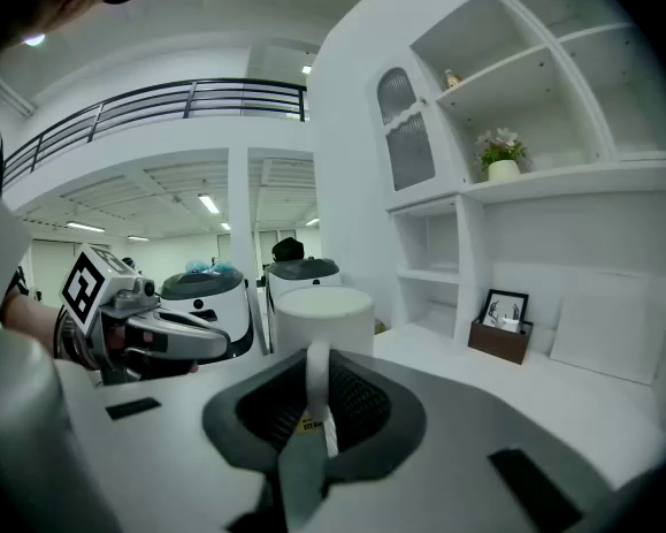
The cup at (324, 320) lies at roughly 11.1 centimeters from the camera.
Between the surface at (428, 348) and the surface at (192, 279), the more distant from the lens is the surface at (192, 279).
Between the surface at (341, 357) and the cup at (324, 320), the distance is 2.6 centimeters.
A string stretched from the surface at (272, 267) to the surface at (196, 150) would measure 161.0 centimeters.
